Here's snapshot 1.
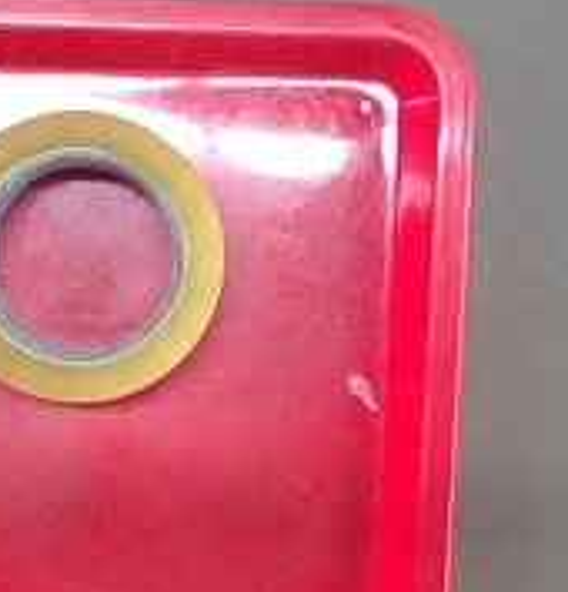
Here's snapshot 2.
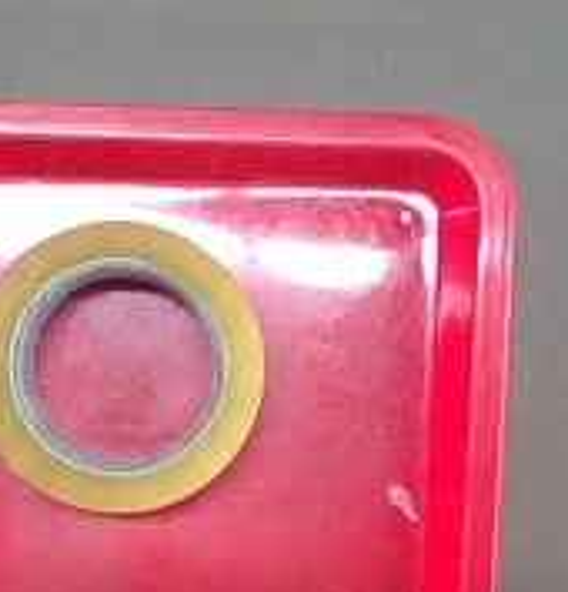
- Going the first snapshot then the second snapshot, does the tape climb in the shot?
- no
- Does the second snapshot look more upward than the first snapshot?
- yes
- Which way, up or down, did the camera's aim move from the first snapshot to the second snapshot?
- up
